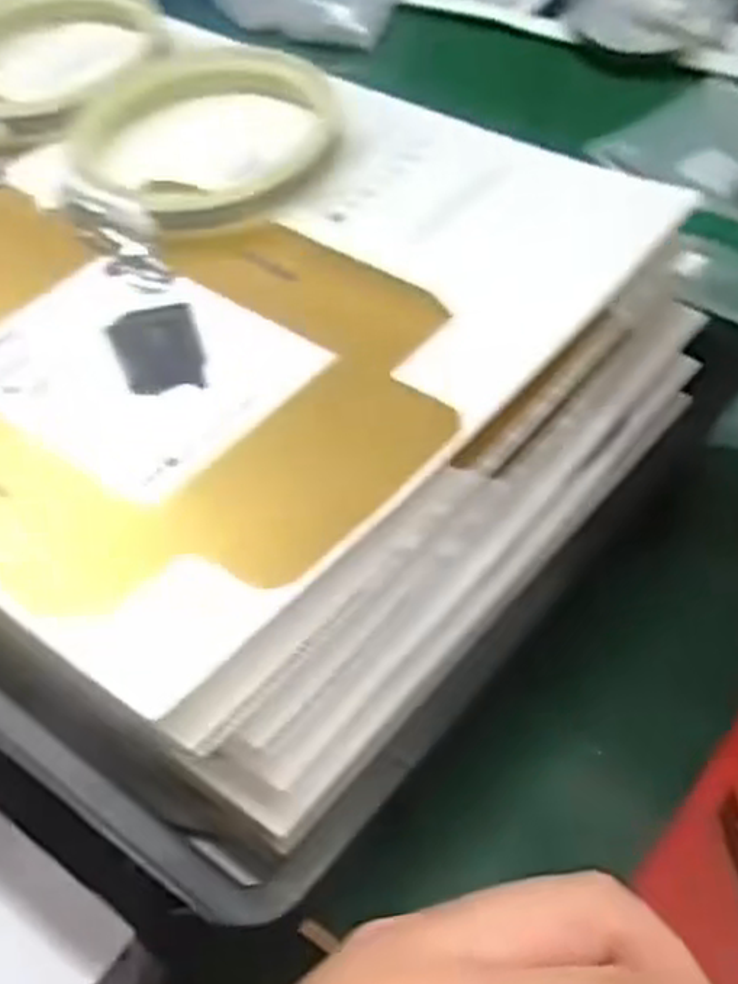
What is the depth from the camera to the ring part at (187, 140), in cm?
47.0
